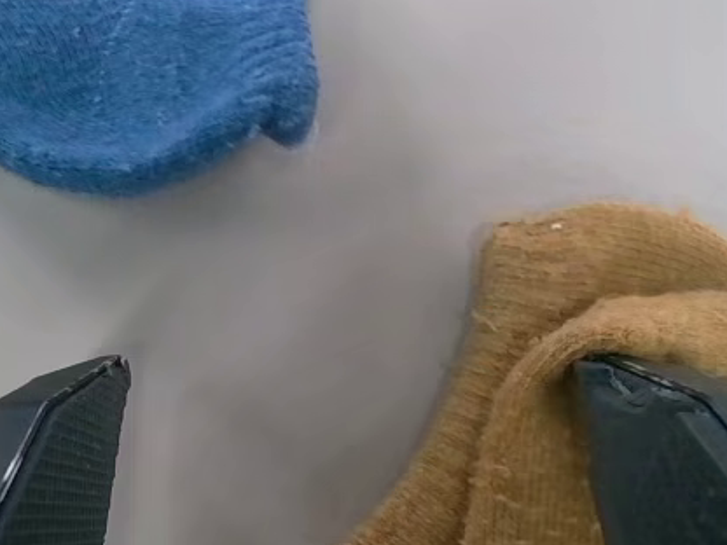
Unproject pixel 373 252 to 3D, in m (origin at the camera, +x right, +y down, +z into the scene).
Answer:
(0.002, -0.004, 0.129)

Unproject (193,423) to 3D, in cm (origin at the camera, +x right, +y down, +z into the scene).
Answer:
(-2.8, 2.5, 11.0)

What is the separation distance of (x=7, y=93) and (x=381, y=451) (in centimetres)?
8.6

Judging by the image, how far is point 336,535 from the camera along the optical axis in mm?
105

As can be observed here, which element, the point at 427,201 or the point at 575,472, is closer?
the point at 575,472

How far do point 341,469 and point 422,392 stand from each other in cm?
1.9

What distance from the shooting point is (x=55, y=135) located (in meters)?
0.106

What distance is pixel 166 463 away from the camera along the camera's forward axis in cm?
10.6

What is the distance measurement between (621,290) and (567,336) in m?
0.020

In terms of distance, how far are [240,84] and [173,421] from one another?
0.055 metres

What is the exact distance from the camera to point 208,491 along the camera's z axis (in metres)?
0.105

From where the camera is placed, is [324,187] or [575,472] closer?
[575,472]

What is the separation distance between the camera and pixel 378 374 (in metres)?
0.119

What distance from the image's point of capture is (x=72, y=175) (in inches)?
4.09

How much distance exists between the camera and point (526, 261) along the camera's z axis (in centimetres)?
11.5

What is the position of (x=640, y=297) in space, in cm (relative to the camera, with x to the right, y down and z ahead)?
(4.1, 0.4, 10.6)

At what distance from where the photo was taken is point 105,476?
8.5 cm

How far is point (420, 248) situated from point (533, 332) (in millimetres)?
30

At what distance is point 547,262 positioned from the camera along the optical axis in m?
0.114

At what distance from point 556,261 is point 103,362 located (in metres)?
0.072
